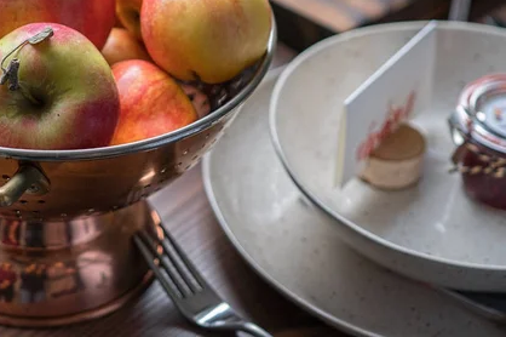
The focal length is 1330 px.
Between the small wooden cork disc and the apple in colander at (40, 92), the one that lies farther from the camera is the small wooden cork disc.
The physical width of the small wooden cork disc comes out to 1.6 inches.
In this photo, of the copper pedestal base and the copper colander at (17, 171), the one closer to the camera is the copper colander.
